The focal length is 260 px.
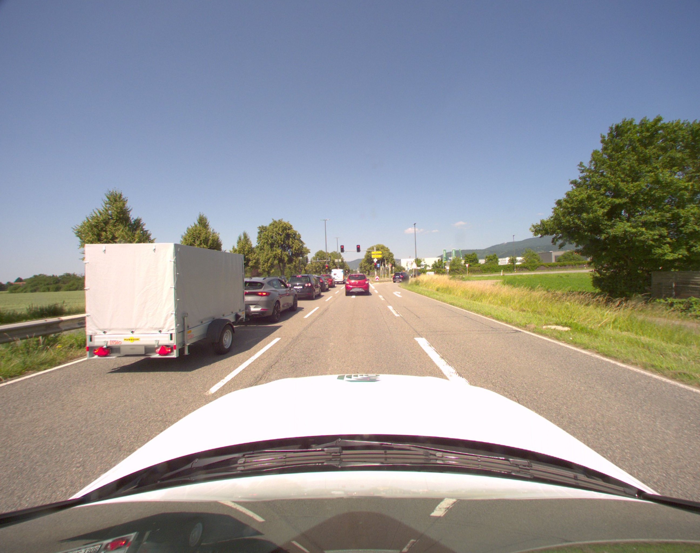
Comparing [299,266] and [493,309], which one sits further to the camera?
[299,266]

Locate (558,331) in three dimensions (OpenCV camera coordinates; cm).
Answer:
(490, 135, 631)

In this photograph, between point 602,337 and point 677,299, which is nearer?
point 602,337

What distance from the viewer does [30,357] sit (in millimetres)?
4452

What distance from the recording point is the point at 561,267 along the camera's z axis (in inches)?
2742

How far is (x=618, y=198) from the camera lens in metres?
11.8

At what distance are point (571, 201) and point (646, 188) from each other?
8.31 ft

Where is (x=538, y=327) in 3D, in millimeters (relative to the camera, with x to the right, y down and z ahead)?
(4637, 1306, 6606)

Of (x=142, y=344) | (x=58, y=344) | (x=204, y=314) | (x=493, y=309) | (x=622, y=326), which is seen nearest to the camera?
(x=142, y=344)

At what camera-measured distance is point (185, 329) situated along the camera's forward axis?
4.20m

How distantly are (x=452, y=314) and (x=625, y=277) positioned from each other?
38.8ft

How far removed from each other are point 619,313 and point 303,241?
230 feet

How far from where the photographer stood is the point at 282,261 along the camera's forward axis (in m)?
69.4

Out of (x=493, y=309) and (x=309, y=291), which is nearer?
(x=493, y=309)

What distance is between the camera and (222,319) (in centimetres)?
547

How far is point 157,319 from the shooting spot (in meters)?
4.11

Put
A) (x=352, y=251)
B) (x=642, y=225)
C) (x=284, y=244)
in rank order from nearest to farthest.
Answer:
1. (x=642, y=225)
2. (x=352, y=251)
3. (x=284, y=244)

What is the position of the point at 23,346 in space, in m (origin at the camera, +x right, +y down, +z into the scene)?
(-6.46, 1.38, 5.10)

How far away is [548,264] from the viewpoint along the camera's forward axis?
70193mm

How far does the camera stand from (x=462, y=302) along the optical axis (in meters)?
12.4

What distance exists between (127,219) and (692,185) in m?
38.0

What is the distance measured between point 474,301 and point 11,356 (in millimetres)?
15439

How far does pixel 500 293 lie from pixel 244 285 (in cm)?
1196
